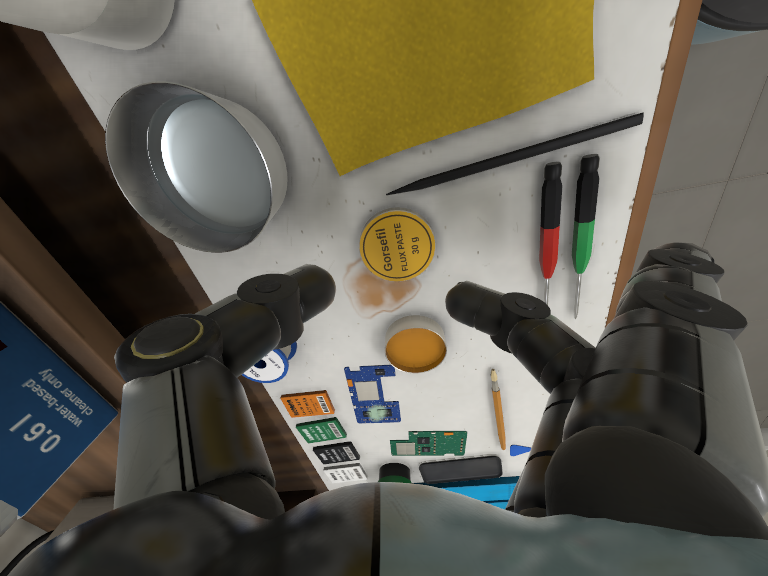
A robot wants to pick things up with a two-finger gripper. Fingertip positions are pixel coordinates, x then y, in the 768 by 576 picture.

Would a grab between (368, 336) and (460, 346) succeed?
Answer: Yes

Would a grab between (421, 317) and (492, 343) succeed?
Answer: No

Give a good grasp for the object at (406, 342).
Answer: [[372, 344], [458, 338]]

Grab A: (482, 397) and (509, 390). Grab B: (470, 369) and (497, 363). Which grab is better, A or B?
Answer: A

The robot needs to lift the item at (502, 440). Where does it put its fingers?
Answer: [[483, 412], [511, 408]]

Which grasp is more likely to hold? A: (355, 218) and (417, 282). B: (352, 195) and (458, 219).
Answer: A

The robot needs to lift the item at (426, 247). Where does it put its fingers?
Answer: [[346, 245], [449, 243]]

